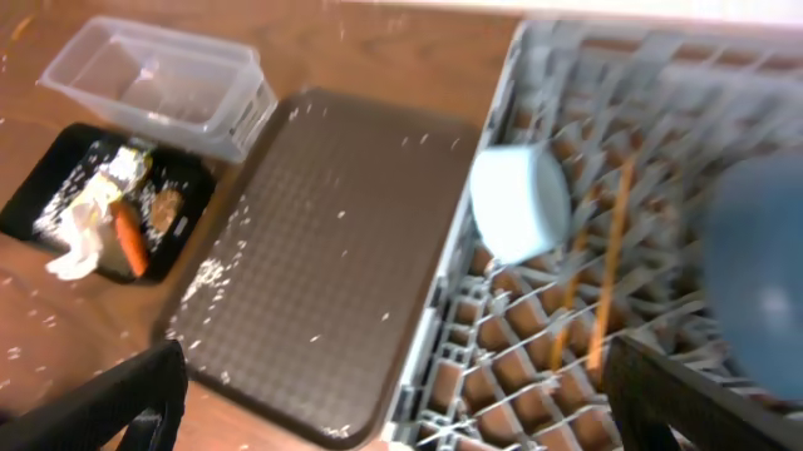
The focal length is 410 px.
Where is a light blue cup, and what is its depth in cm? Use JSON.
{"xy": [521, 201], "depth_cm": 34.8}
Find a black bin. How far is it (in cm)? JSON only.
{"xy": [25, 219], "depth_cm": 58.2}
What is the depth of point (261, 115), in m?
0.561
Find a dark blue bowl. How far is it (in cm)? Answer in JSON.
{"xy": [753, 276], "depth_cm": 27.6}
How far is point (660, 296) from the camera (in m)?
0.399
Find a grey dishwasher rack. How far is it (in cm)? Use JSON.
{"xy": [502, 100], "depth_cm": 43.5}
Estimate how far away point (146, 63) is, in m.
0.654
